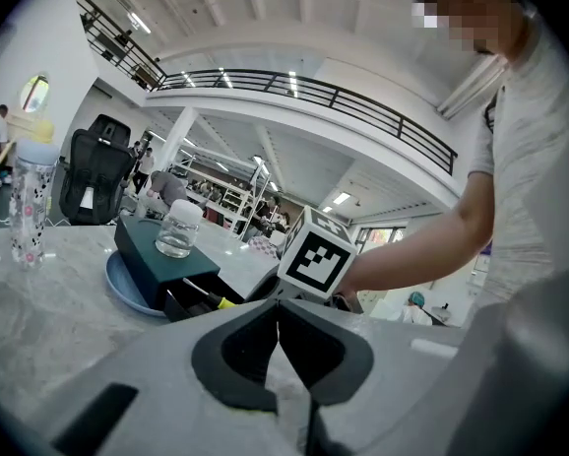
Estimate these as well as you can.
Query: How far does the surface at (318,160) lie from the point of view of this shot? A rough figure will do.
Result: Approx. 3.4 m
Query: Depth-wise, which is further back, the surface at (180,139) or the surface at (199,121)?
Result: The surface at (199,121)
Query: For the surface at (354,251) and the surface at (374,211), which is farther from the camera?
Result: The surface at (374,211)
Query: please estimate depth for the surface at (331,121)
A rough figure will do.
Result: Approx. 2.0 m
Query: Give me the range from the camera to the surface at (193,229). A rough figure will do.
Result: Approx. 0.3 m
